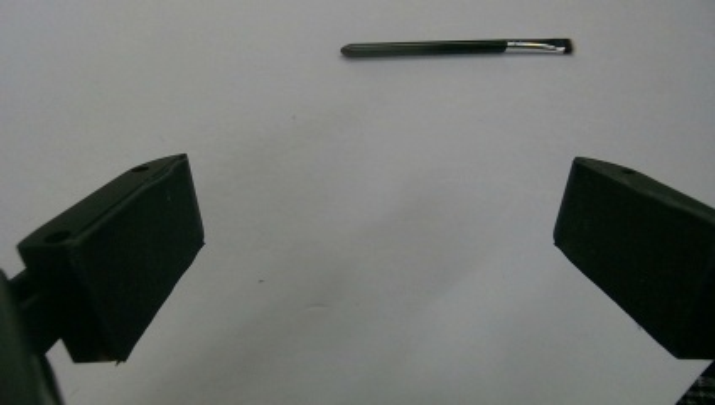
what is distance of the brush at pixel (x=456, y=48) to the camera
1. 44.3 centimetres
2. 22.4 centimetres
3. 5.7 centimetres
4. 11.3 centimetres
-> 2
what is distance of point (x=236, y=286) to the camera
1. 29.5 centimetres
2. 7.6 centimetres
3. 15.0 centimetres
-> 3
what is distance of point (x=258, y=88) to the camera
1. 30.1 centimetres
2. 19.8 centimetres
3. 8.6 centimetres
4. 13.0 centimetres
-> 2
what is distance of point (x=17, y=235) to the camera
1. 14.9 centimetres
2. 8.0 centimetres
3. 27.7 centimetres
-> 1
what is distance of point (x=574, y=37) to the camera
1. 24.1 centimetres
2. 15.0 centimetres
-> 1
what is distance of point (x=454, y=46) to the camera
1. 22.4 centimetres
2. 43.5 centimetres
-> 1
